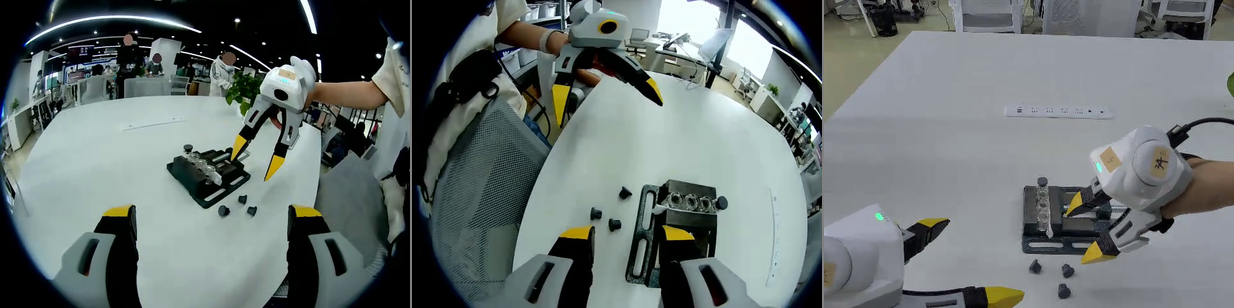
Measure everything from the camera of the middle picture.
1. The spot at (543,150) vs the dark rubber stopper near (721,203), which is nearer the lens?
dark rubber stopper near (721,203)
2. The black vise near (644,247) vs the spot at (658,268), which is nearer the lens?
spot at (658,268)
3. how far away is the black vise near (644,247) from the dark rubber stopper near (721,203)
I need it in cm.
11.9
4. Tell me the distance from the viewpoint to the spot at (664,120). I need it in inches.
11.8
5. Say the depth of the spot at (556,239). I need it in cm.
16.0
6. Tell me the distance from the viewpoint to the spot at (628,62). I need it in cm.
17.4
